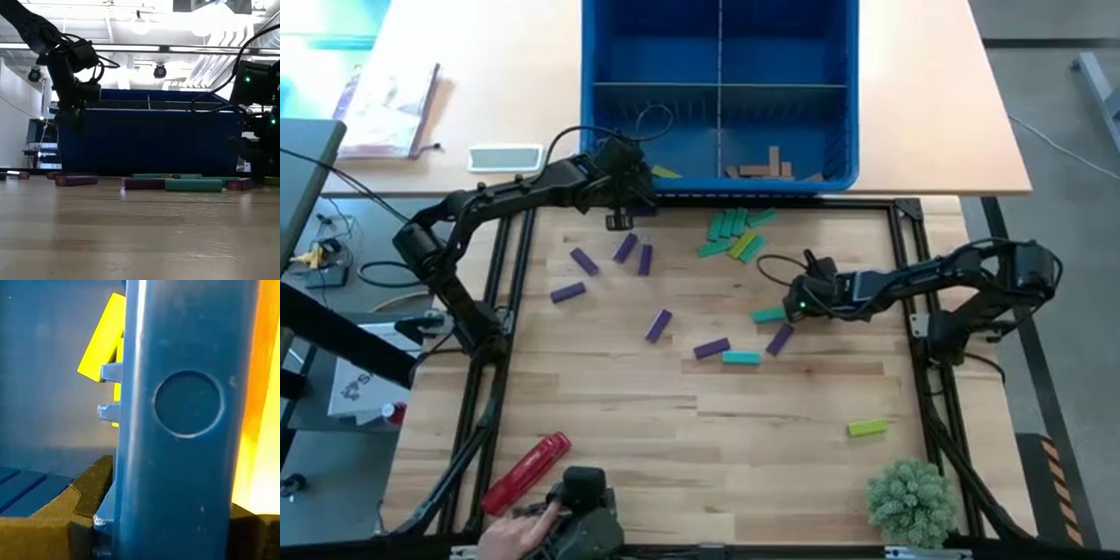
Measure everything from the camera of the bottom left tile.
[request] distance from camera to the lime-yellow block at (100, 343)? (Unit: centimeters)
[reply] Looks like 24.5 centimeters.
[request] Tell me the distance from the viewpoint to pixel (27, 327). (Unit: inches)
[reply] I'd say 10.6 inches.
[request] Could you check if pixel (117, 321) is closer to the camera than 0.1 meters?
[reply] no
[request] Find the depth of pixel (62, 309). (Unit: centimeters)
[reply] 26.1 centimeters.
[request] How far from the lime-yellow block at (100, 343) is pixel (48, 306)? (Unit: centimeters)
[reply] Roughly 7.9 centimeters.
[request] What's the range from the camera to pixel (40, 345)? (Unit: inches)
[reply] Its depth is about 10.6 inches.
